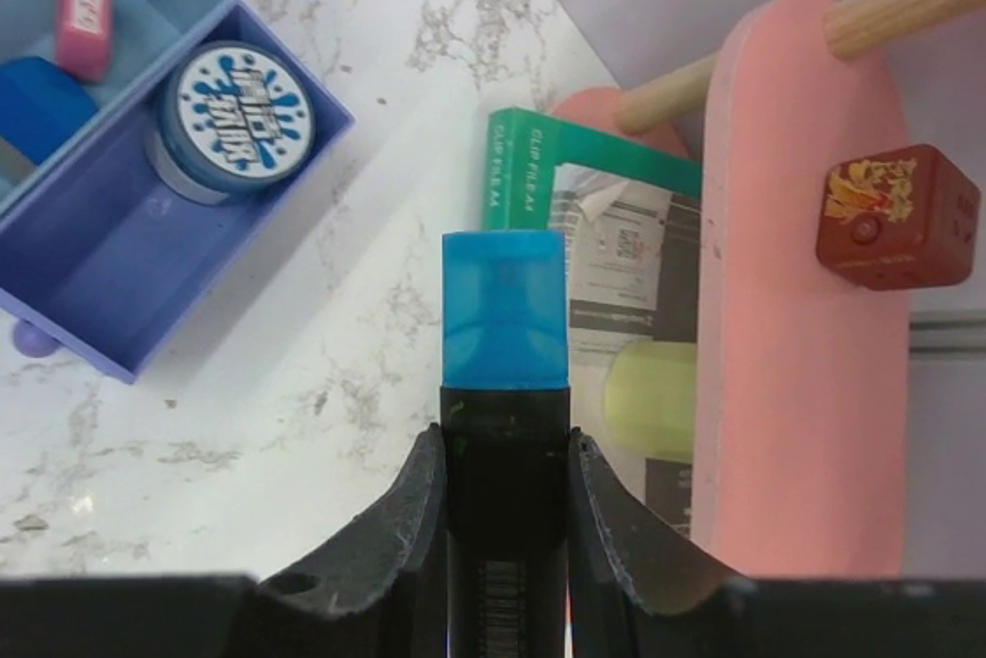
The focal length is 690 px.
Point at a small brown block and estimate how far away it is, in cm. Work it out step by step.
Pixel: (899, 225)
Opposite edges: (824, 209), (975, 225)
Size in pixels = sqrt((975 - 824)^2 + (225 - 209)^2) = 152 px
True size: about 7.3 cm
Depth = focal length * true size / size in pixels = 690 * 7.3 / 152 = 33.1 cm
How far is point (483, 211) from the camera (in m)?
0.442
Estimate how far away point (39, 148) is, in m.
0.308
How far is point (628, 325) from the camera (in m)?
0.488
